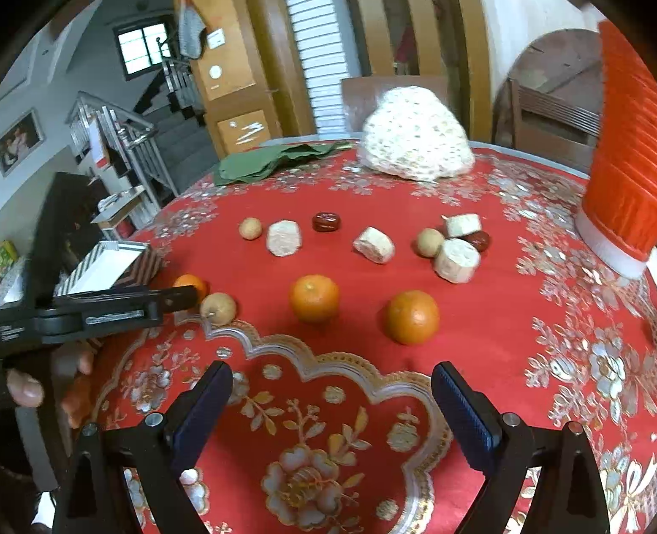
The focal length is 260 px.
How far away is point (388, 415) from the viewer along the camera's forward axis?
4.92 inches

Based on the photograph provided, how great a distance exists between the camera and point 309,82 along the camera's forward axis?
2.837ft

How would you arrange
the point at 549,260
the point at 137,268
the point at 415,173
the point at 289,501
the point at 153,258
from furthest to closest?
the point at 415,173, the point at 153,258, the point at 137,268, the point at 549,260, the point at 289,501

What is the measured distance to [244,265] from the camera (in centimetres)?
24.8

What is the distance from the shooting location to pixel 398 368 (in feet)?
0.48

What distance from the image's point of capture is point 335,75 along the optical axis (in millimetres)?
810

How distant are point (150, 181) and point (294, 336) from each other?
235.0 centimetres

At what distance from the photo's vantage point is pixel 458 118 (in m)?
0.77

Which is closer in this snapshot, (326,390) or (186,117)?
(326,390)

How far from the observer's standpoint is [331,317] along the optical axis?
0.568 feet

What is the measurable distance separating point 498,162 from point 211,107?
3.916 feet

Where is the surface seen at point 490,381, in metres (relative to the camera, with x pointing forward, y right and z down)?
(0.124, 0.099, 0.067)

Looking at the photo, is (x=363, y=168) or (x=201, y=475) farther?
(x=363, y=168)

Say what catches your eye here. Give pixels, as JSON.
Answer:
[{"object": "ribbed orange-red cylinder", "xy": [625, 162]}]

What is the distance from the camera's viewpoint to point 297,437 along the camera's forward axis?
12.4cm

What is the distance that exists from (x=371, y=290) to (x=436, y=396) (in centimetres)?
10.6

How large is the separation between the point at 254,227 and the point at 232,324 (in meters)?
0.11

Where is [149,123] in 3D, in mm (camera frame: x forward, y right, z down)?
(1407, -1338, -1138)
